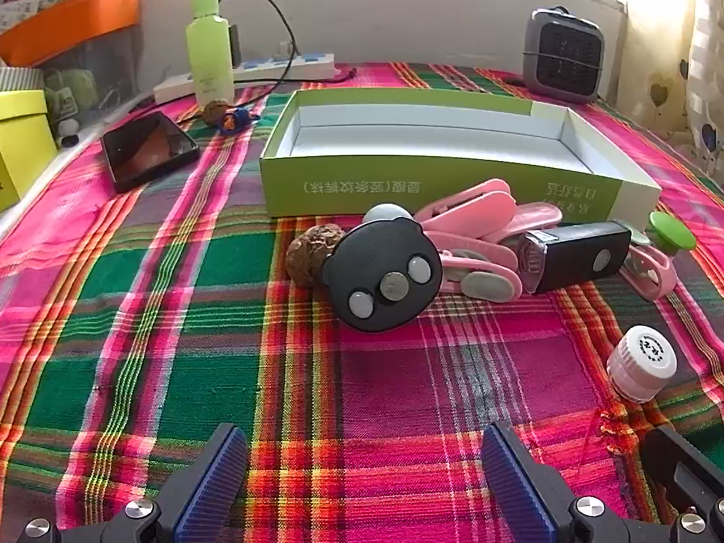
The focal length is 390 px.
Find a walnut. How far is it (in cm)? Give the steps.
Location: (306, 254)
Edges: (295, 283), (325, 224)
Apparent size = sqrt((325 - 295)^2 + (283 - 224)^2) = 66 px
Real size ≈ 2.8 cm
Depth = focal length * real size / apparent size = 390 * 2.8 / 66 = 16.5 cm
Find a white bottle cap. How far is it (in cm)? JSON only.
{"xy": [643, 363], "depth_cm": 11.7}
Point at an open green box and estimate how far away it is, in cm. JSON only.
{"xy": [426, 187], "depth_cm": 18.8}
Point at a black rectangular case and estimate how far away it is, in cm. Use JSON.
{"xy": [577, 256], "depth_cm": 15.5}
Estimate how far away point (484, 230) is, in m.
0.165
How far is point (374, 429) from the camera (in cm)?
12.4
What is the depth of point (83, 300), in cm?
16.7
